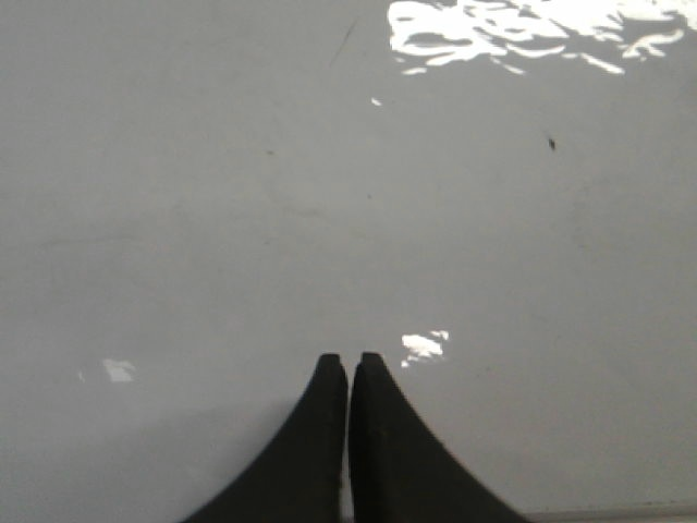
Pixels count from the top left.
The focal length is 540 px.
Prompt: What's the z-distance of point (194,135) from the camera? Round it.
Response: Approximately 6 in

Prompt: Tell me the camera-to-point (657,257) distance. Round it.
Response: Approximately 6 in

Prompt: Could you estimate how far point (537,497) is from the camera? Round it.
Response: Approximately 6 in

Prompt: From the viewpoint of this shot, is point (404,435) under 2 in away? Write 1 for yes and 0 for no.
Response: 0

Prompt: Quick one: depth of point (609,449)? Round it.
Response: Approximately 6 in

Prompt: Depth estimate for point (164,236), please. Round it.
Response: Approximately 6 in

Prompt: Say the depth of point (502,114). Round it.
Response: Approximately 6 in

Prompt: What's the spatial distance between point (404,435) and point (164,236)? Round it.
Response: Approximately 4 in

